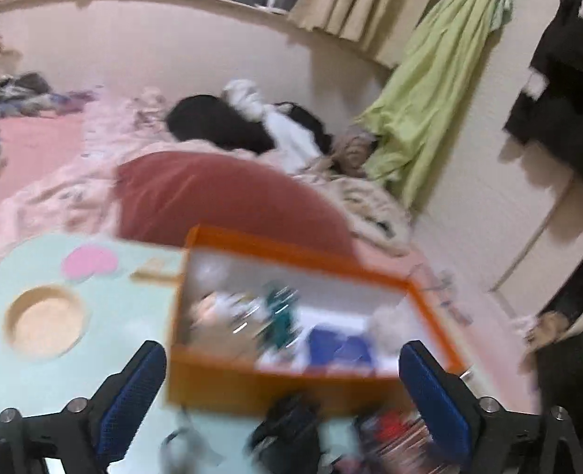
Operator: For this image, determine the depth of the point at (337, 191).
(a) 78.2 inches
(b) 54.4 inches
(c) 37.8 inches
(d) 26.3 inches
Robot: (c)
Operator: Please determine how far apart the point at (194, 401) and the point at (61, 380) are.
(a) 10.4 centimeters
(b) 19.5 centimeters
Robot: (a)
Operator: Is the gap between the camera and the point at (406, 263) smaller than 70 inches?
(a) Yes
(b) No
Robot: (a)
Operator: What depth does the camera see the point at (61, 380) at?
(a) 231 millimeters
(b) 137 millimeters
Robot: (b)
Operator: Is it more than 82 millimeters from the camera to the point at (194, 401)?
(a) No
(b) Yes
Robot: (b)
